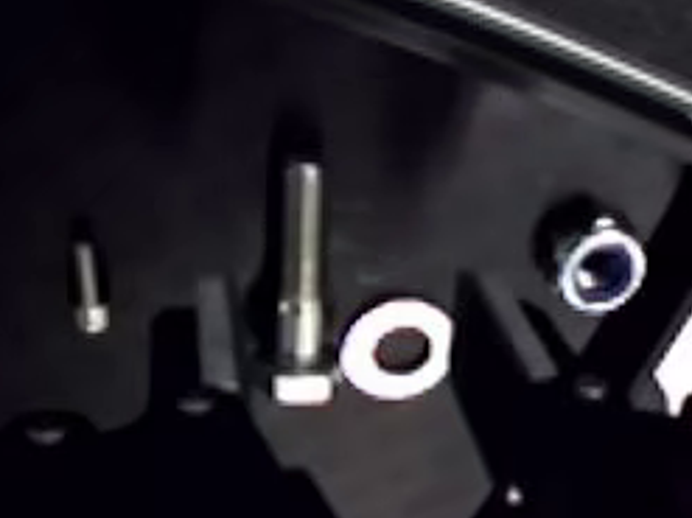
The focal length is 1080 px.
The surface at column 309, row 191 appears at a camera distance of 0.195 m.
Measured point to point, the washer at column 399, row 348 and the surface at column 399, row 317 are 0.010 m apart.
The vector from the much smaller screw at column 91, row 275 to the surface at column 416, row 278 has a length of 0.065 m.
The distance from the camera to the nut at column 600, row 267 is 0.213 m.
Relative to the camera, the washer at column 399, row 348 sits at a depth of 0.225 m.
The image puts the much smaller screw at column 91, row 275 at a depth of 0.201 m.
